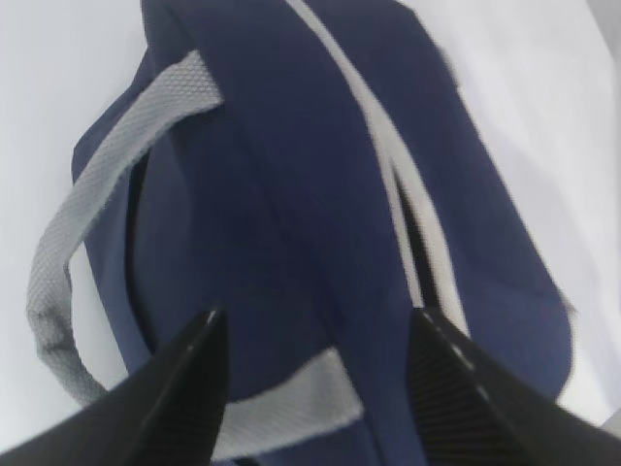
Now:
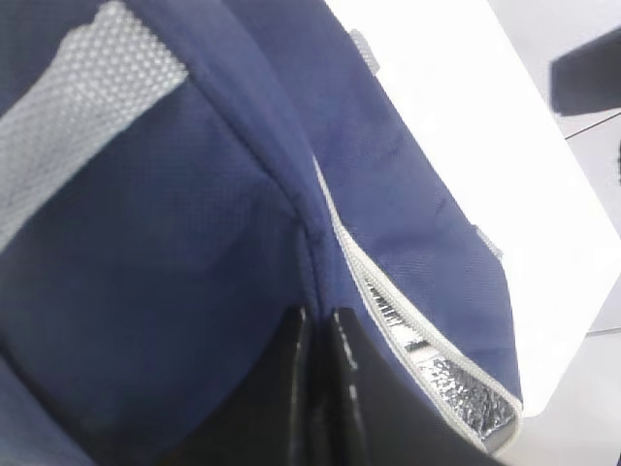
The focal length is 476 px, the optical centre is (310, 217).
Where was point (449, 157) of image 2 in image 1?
[524, 181]
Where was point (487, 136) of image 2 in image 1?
[572, 166]
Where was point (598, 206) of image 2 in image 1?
out of view
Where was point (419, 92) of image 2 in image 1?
[503, 115]
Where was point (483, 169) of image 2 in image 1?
[561, 198]
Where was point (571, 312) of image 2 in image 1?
out of view
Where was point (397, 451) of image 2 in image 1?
on the gripper
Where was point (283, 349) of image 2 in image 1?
on the gripper
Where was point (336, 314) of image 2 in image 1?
on the gripper
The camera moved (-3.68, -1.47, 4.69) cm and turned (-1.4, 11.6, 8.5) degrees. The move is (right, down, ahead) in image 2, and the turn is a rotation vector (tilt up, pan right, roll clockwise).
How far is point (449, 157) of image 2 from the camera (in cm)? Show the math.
Match in image 1: (524, 181)
Lens distortion: small
Corrected for the turn = (524, 181) rotated by (1.4, -11.6, -8.5) degrees = (409, 149)
Disparity in x = 409 - 449 = -40 px
Pixels from centre = 409 - 310 = 99 px
Depth = (focal length * move right - pixels from centre * move ahead) / disparity = (476 * (-3.68) - 99 * 4.69) / (-40) = (-1751.68 - 464.31) / (-40) = -2215.99 / (-40) = 55.4 cm
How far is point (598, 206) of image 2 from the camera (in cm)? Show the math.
Match in image 1: out of view, so can't triangulate
Estimated depth ~ 73.1 cm
